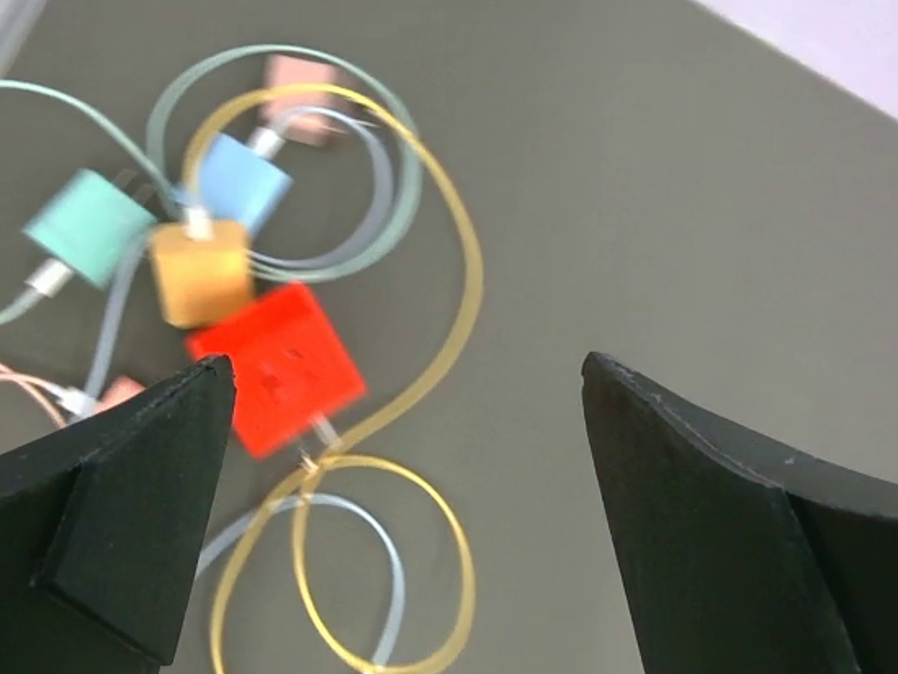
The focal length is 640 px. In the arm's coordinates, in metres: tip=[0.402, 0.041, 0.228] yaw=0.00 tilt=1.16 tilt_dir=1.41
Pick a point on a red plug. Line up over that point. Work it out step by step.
Red plug: pixel (296, 375)
Going straight down, the gripper lands at: (294, 411)
Gap right in the picture ≈ 0.000 m
Gap up in the picture ≈ 0.016 m
Picture right, in the arm's axes = (cos(yaw), sin(yaw)) = (cos(0.00), sin(0.00)) = (1.000, 0.000)
Picture up, in the arm's axes = (-sin(yaw), cos(yaw)) = (0.000, 1.000)
Move = gap right · picture right + gap up · picture up = 0.000 · (1.000, 0.000) + 0.016 · (0.000, 1.000) = (0.000, 0.016) m
Target = tip + move = (0.402, 0.041) + (0.000, 0.016) = (0.402, 0.057) m
Length of the move = √(0.000² + 0.016²) = 0.016 m
Lined up before moving (within 0.02 m)? 0.016 < 0.02, so yes
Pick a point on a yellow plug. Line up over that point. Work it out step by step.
Yellow plug: pixel (202, 265)
Going straight down, the gripper lands at: (294, 411)
Gap right in the picture ≈ -0.045 m
Gap up in the picture ≈ 0.067 m
Picture right, in the arm's axes = (cos(yaw), sin(yaw)) = (cos(0.00), sin(0.00)) = (1.000, 0.000)
Picture up, in the arm's axes = (-sin(yaw), cos(yaw)) = (0.000, 1.000)
Move = gap right · picture right + gap up · picture up = -0.045 · (1.000, 0.000) + 0.067 · (0.000, 1.000) = (-0.045, 0.067) m
Target = tip + move = (0.402, 0.041) + (-0.045, 0.067) = (0.357, 0.108) m
Length of the move = √((-0.045)² + 0.067²) = 0.081 m
Lined up before moving (within 0.02 m)? 0.081 ≥ 0.02, so no
